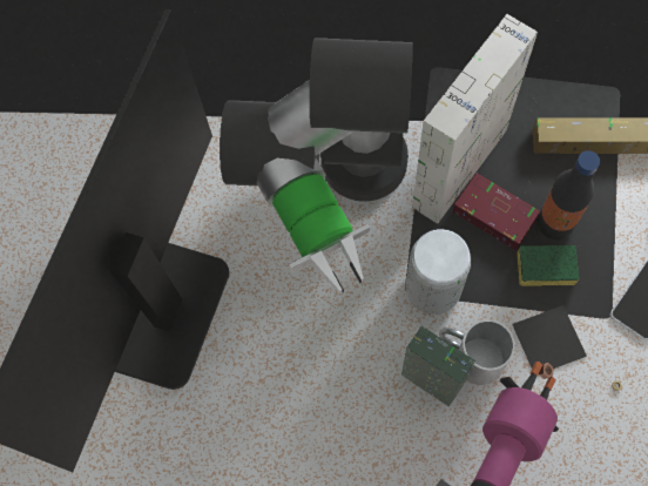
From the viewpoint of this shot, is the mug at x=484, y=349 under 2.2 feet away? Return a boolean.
False
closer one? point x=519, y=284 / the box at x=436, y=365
The box at x=436, y=365
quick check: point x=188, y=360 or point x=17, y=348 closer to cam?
Point x=17, y=348
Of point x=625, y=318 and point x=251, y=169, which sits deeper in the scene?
Point x=625, y=318
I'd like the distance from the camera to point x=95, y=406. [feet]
4.2 feet
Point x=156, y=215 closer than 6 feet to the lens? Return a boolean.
True
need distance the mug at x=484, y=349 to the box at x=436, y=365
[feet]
0.7 feet
